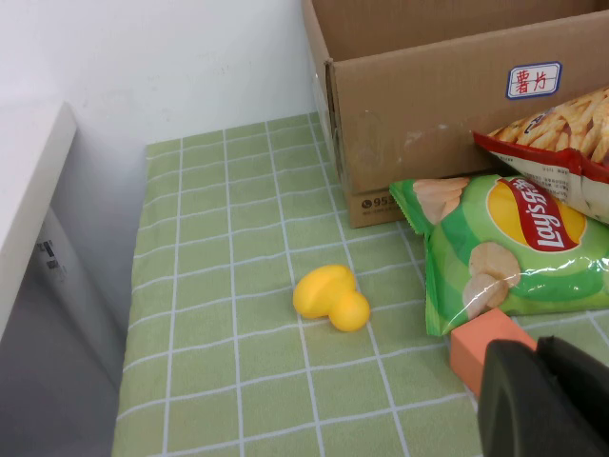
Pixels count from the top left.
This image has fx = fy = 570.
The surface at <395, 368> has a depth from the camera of 0.379 m.
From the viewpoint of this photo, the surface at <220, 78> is 0.616 m away.
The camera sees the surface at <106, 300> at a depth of 0.788 m.
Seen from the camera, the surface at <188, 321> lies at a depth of 0.440 m.
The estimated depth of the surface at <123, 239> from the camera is 0.744 m.
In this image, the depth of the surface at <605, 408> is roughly 0.086 m.
